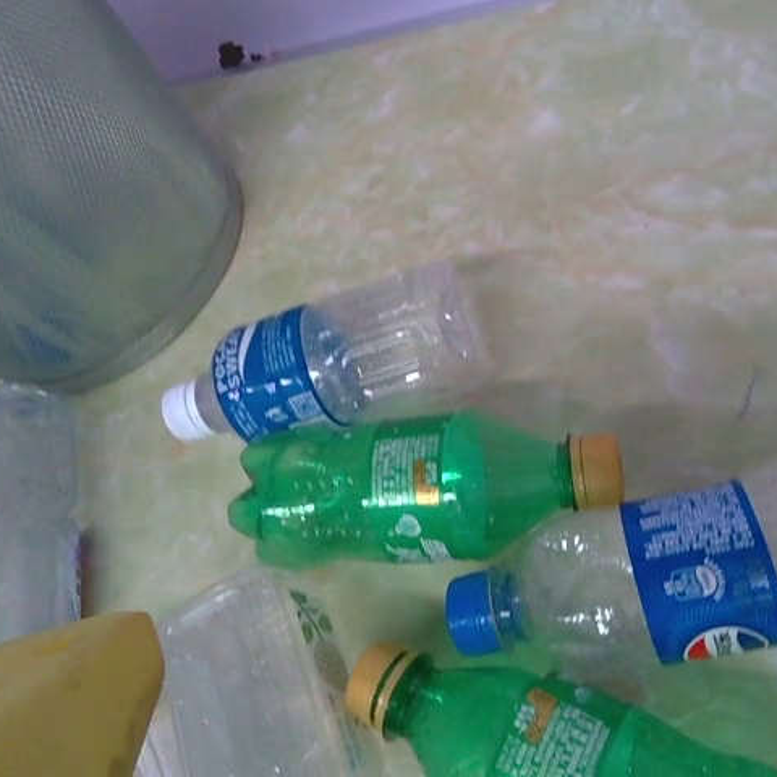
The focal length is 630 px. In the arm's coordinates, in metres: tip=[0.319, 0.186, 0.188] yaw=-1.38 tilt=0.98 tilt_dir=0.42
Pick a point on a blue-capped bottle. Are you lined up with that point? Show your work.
Blue-capped bottle: at (688, 575)
Going straight down, the gripper lands at: (605, 689)
Error right in the image ≈ 0.032 m
Error up in the image ≈ 0.030 m
Image right, in the arm's axes = (cos(yaw), sin(yaw)) = (cos(-1.38), sin(-1.38)) = (0.190, -0.982)
Image up, in the arm's axes = (-sin(yaw), cos(yaw)) = (0.982, 0.190)
Move = error right × image right + error up × image up = 0.032 × (0.190, -0.982) + 0.030 × (0.982, 0.190) = (0.036, -0.026) m
Target = tip + move = (0.319, 0.186) + (0.036, -0.026) = (0.355, 0.160) m
Length of the move = √(0.036² + (-0.026)²) = 0.044 m
Lined up (within 0.02 m)? 0.044 ≥ 0.02, so no
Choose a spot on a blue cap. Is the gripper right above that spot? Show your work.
Blue cap: at (468, 602)
Going straight down, the gripper lands at: (605, 689)
Error right in the image ≈ -0.046 m
Error up in the image ≈ 0.031 m
Image right, in the arm's axes = (cos(yaw), sin(yaw)) = (cos(-1.38), sin(-1.38)) = (0.190, -0.982)
Image up, in the arm's axes = (-sin(yaw), cos(yaw)) = (0.982, 0.190)
Move = error right × image right + error up × image up = -0.046 × (0.190, -0.982) + 0.031 × (0.982, 0.190) = (0.022, 0.051) m
Target = tip + move = (0.319, 0.186) + (0.022, 0.051) = (0.341, 0.237) m
Length of the move = √(0.022² + 0.051²) = 0.056 m
Lined up (within 0.02 m)? 0.056 ≥ 0.02, so no
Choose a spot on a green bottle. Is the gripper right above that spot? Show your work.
Green bottle: at (454, 484)
Going straight down, the gripper lands at: (605, 689)
Error right in the image ≈ -0.044 m
Error up in the image ≈ 0.070 m
Image right, in the arm's axes = (cos(yaw), sin(yaw)) = (cos(-1.38), sin(-1.38)) = (0.190, -0.982)
Image up, in the arm's axes = (-sin(yaw), cos(yaw)) = (0.982, 0.190)
Move = error right × image right + error up × image up = -0.044 × (0.190, -0.982) + 0.070 × (0.982, 0.190) = (0.060, 0.057) m
Target = tip + move = (0.319, 0.186) + (0.060, 0.057) = (0.379, 0.243) m
Length of the move = √(0.060² + 0.057²) = 0.083 m
Lined up (within 0.02 m)? 0.083 ≥ 0.02, so no
